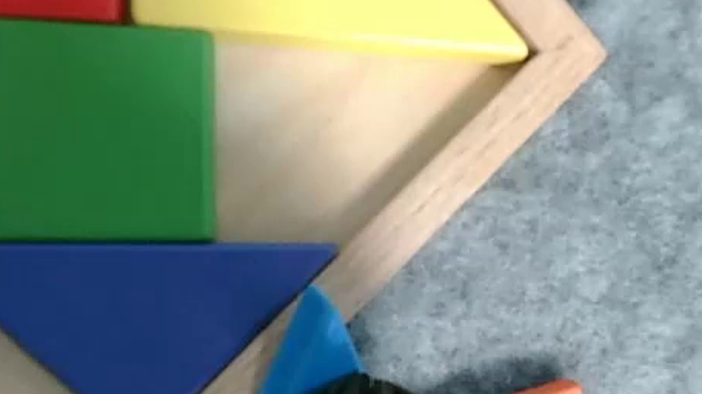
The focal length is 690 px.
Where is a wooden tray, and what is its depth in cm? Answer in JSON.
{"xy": [351, 150], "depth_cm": 13.0}
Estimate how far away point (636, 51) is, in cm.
14.3
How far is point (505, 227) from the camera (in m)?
0.138
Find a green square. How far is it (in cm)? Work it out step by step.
Location: (99, 111)
Opposite edges: (98, 26), (98, 239)
Apparent span = 239 − 26 = 213 px
Actual span ≈ 3.4 cm
Distance from the camera = focal length × actual span ÷ apparent span = 690 × 3.4 ÷ 213 = 11.0 cm
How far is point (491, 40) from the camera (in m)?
0.128
